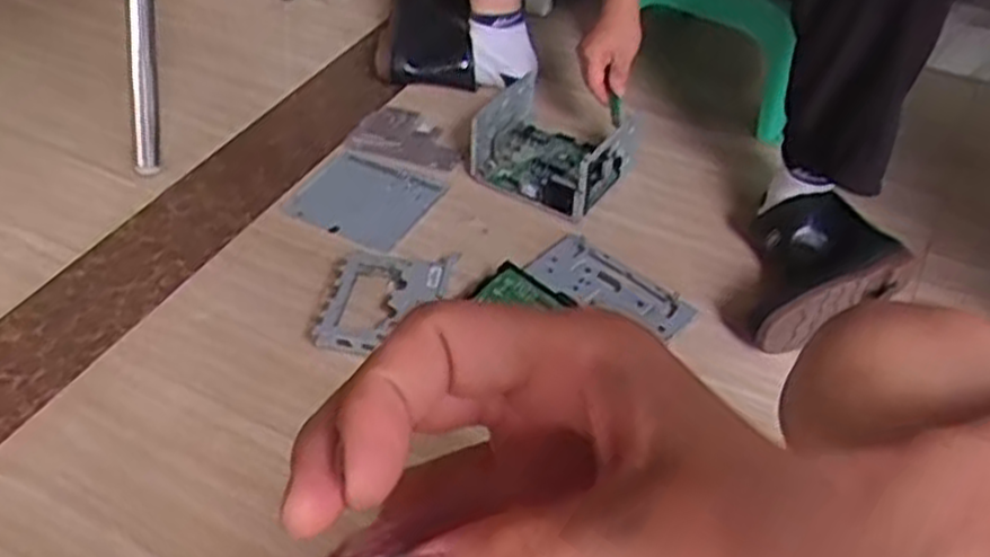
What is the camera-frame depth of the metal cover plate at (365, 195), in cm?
116.3
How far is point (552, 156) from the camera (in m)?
1.09
